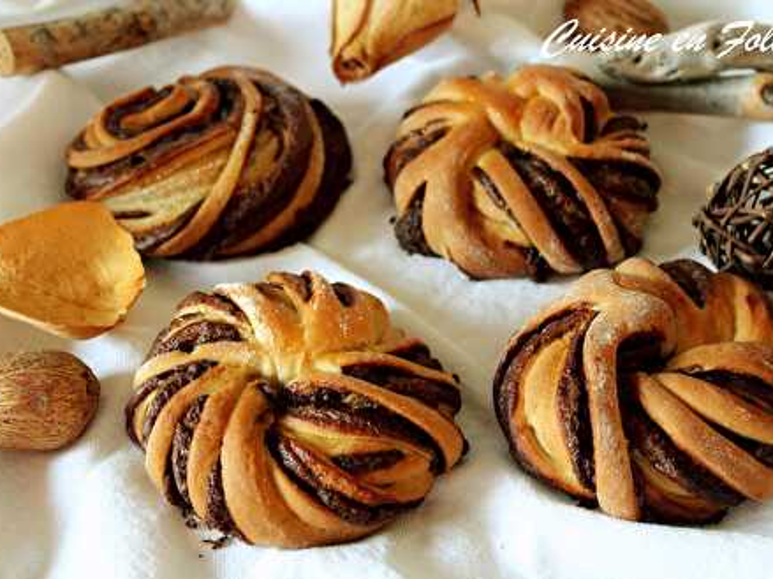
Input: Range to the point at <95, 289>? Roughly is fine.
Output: Approximately 0.55 m.
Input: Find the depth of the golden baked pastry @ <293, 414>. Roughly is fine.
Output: Approximately 0.47 m.
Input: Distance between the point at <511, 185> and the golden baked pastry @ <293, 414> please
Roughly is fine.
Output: Approximately 0.12 m.
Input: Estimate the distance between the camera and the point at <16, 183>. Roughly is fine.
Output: Approximately 0.58 m.
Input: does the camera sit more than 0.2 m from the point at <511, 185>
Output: Yep.
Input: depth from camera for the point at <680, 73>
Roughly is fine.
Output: Approximately 0.58 m.
